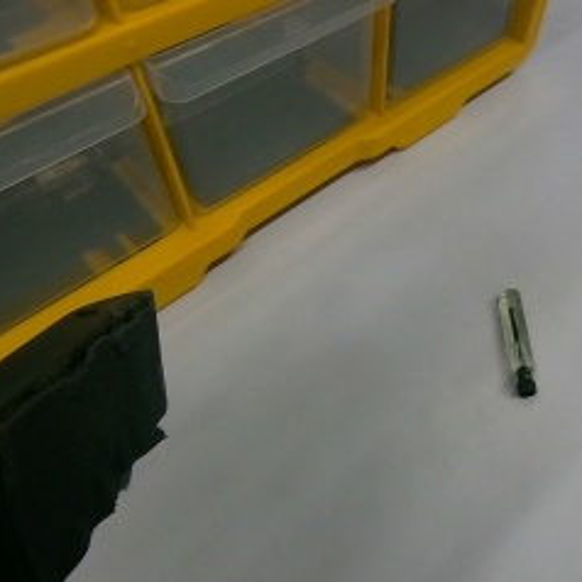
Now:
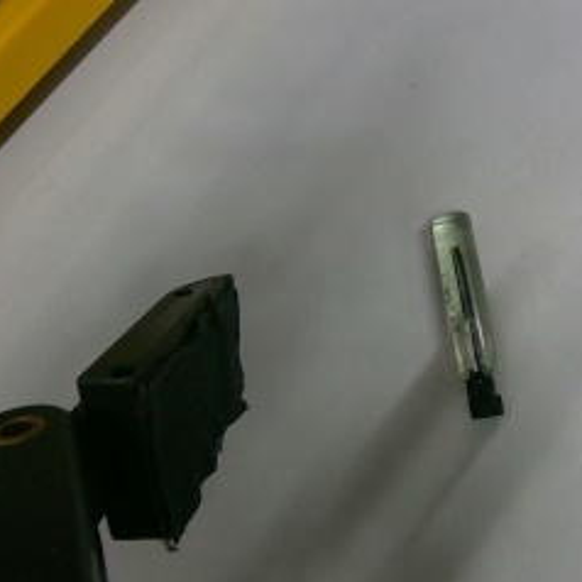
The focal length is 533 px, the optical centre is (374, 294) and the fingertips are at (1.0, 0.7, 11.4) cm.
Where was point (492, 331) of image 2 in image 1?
[531, 354]
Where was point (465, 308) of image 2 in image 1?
[515, 338]
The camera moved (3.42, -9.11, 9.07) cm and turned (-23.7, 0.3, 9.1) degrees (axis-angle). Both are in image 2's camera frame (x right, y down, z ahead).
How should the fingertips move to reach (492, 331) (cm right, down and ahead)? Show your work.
Same point in image 1: (531, 354)
Lens distortion: small
With the camera's turn undone = (531, 354) rotated by (23.7, -0.3, -9.1) degrees = (525, 102)
Disparity in y = 102 - 331 = -229 px
Pixels from centre = 102 - 294 = -192 px
Depth = (focal length * move down - pixels from centre * move ahead) / disparity = (533 * (-9.11) - (-192) * 9.07) / (-229) = (-4855.63 - (-1741.44)) / (-229) = -3114.19 / (-229) = 13.6 cm
Right of the camera = (x - centre x) * depth / focal length = (492 - 374) * 13.6 / 533 = 3.0 cm
Down from the camera = (y - centre y) * depth / focal length = (331 - 294) * 13.6 / 533 = 0.9 cm
Offset = (right, down, depth) - fingertips = (3.0, 0.9, 13.6) - (1.0, 0.7, 11.4) = (2.0, 0.2, 2.2) cm
Between the fingers? no
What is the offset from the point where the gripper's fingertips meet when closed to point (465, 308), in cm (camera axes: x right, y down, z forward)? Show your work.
Same point in image 1: (515, 338)
Lens distortion: small
With the camera's turn undone = (515, 338) rotated by (23.7, -0.3, -9.1) degrees = (508, 87)
Disparity in y = 87 - 308 = -221 px
Pixels from centre = 87 - 294 = -207 px
Depth = (focal length * move down - pixels from centre * move ahead) / disparity = (533 * (-9.11) - (-207) * 9.07) / (-221) = (-4855.63 - (-1877.49)) / (-221) = -2978.14 / (-221) = 13.5 cm
Right of the camera = (x - centre x) * depth / focal length = (465 - 374) * 13.5 / 533 = 2.3 cm
Down from the camera = (y - centre y) * depth / focal length = (308 - 294) * 13.5 / 533 = 0.4 cm
Offset = (right, down, depth) - fingertips = (2.3, 0.4, 13.5) - (1.0, 0.7, 11.4) = (1.3, -0.3, 2.1) cm
Between the fingers? no
